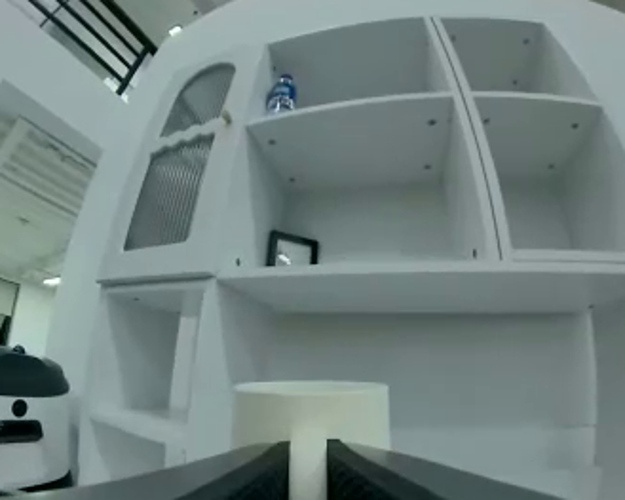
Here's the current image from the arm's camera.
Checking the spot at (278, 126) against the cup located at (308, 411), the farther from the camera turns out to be the spot at (278, 126).
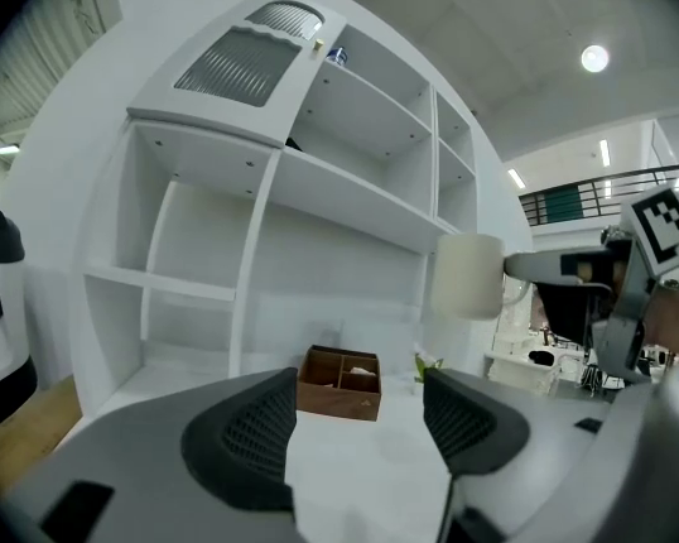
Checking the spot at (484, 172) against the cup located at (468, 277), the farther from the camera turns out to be the spot at (484, 172).
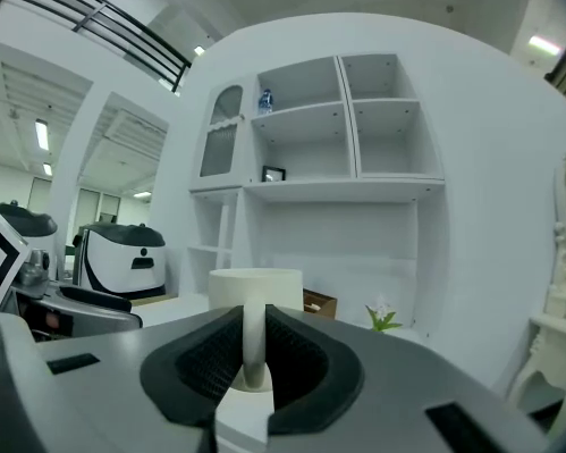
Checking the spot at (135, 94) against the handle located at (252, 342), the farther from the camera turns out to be the spot at (135, 94).
